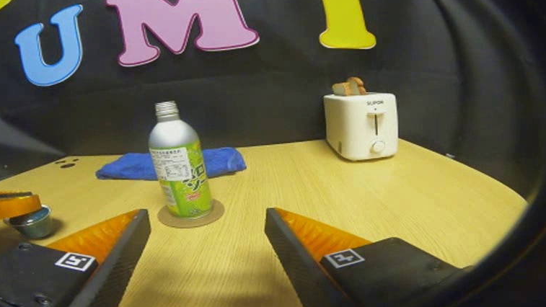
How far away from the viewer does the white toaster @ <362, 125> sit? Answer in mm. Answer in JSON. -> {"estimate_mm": 461}
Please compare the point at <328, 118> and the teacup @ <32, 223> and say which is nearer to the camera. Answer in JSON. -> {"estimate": "teacup @ <32, 223>"}
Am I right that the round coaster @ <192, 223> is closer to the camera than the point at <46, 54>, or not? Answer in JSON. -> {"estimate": true}
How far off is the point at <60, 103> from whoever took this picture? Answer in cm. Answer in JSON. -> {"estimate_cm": 49.5}
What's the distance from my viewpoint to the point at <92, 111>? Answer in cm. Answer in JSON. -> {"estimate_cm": 53.3}
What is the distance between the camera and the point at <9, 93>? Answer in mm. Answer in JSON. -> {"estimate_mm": 401}
